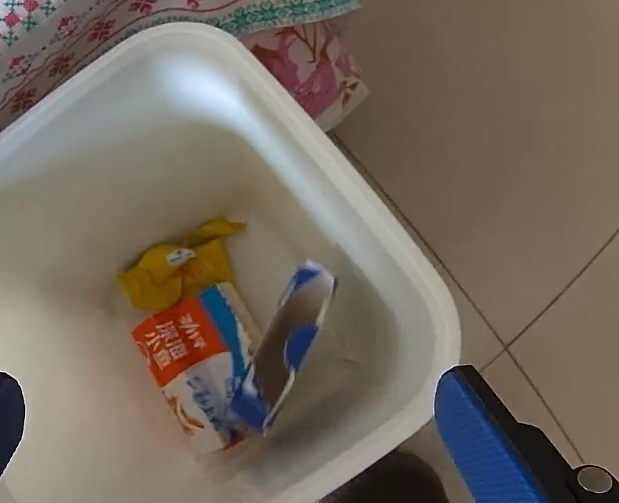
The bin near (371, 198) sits 8 inches from the camera.
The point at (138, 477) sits 13 inches from the camera.
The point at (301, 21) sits 11 inches from the camera.
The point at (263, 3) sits 11 inches from the camera.
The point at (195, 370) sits 16 inches from the camera.
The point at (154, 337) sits 16 inches from the camera.
